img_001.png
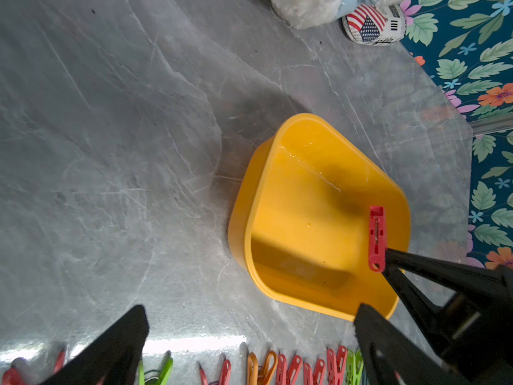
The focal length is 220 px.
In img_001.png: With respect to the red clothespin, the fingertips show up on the left side of the frame.
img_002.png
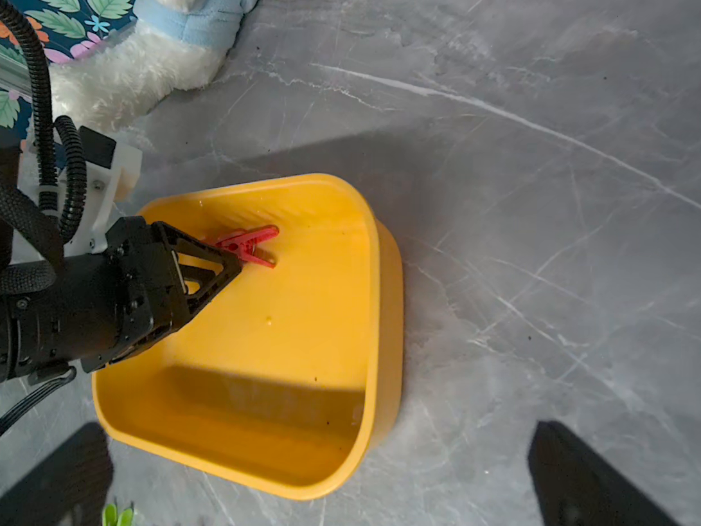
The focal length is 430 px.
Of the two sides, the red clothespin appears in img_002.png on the left.
